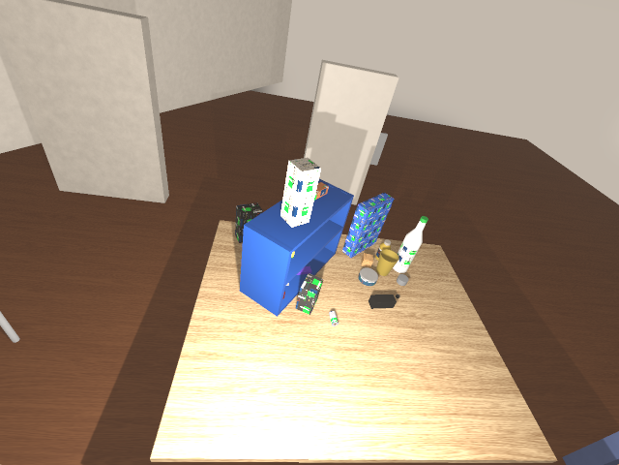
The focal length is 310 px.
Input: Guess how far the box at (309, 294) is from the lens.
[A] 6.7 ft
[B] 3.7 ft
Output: B
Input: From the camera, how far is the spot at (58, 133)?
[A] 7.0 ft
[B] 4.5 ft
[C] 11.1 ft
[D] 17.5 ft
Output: A
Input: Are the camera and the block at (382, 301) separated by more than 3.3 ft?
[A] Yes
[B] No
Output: A
